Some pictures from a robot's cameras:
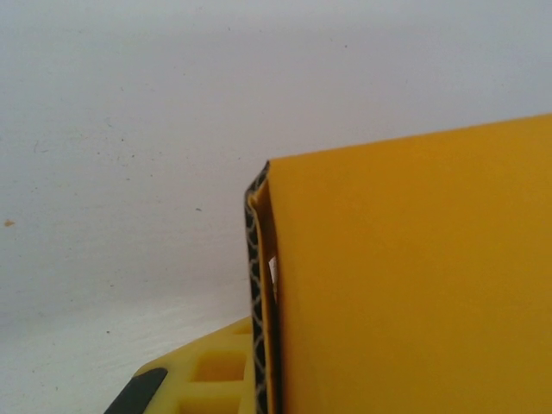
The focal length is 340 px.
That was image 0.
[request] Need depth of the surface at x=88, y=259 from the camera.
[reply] 14.7 centimeters.
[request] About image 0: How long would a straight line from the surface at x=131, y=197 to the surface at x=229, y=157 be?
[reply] 5.4 centimeters.
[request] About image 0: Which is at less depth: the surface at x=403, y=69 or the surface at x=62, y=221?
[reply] The surface at x=62, y=221.
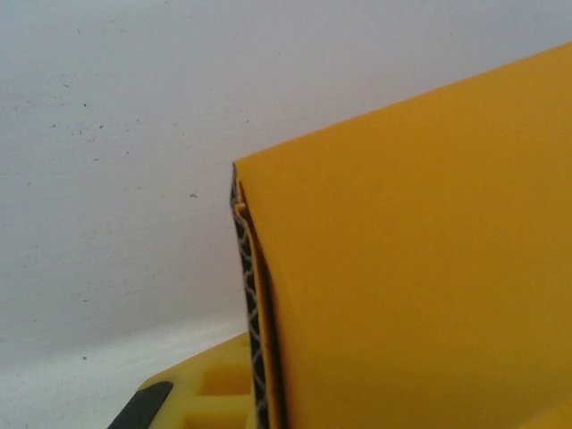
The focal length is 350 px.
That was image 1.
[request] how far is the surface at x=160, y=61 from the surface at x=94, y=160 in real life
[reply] 4.5 centimeters.
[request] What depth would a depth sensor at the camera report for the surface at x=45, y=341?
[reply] 11.6 centimeters.
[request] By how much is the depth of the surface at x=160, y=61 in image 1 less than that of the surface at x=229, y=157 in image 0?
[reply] 5.0 centimeters.
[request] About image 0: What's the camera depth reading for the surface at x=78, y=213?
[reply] 15.0 centimeters.
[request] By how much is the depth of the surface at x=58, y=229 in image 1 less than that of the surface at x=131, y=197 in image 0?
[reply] 3.9 centimeters.
